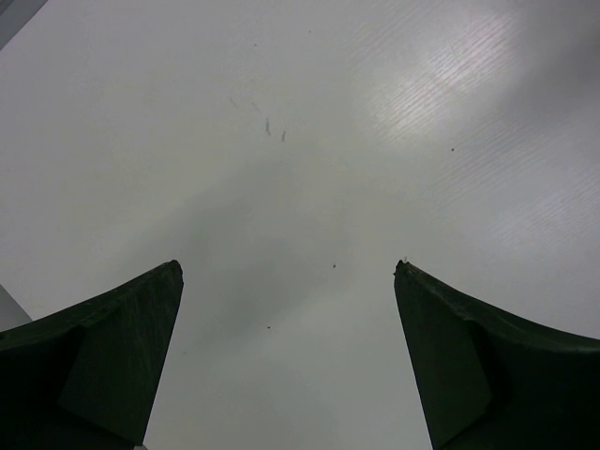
In camera coordinates, point (328, 185) has a depth of 34.9 cm.
In camera coordinates, point (551, 356) has a depth of 5.6 cm.
In camera coordinates, point (437, 217) has a depth of 34.5 cm.
In camera coordinates, point (273, 213) has a depth of 35.9 cm.
In camera coordinates, point (256, 228) has a depth of 36.4 cm.
In camera coordinates, point (13, 256) has a depth of 39.8 cm.
The camera sees point (130, 50) at a depth of 34.0 cm.
